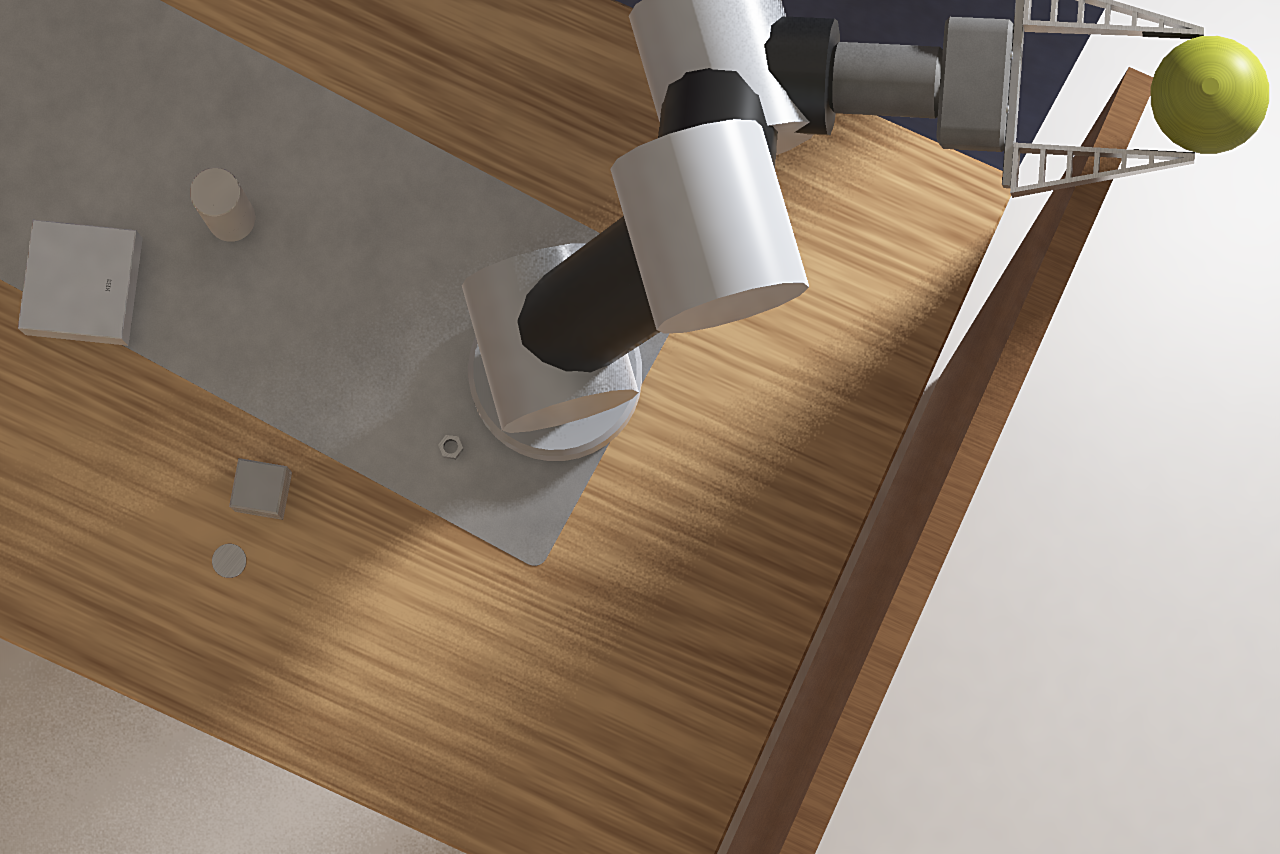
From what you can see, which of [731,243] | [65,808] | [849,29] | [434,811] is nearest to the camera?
[731,243]

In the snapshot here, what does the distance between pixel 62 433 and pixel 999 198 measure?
71.6cm

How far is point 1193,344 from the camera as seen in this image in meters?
3.091

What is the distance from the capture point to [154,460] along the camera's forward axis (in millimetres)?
2180

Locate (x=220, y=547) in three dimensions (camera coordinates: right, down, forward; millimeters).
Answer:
(-307, 88, 2168)

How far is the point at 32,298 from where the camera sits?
7.108ft

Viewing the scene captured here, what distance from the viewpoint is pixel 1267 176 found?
311.8cm

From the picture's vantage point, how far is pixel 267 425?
218.4 cm

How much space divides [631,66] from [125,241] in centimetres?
39.8

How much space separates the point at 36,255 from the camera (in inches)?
85.48

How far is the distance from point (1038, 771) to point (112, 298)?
125.0cm

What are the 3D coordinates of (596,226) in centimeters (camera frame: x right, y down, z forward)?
(-3.2, -14.9, 220.6)

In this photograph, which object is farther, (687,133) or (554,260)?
(554,260)

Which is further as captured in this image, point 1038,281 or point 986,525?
point 986,525

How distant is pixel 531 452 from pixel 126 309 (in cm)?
31.6

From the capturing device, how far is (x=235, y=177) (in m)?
2.122

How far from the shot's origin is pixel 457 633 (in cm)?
216.1

